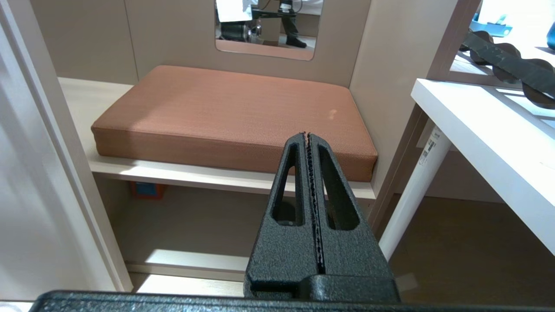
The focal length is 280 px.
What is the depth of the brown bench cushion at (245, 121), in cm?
71.5
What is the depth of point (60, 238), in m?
0.632
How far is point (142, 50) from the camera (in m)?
0.955
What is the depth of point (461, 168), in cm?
129.9
